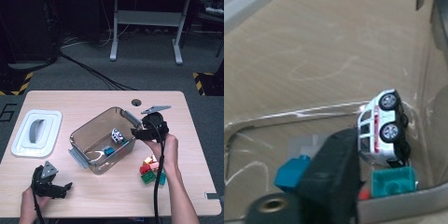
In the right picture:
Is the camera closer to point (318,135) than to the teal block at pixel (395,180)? no
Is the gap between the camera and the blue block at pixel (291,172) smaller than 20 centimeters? no
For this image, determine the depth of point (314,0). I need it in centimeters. 22.4 centimeters
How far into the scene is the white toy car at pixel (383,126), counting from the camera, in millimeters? 233 millimeters
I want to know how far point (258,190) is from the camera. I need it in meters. 0.279 meters
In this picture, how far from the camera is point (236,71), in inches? 11.2 inches
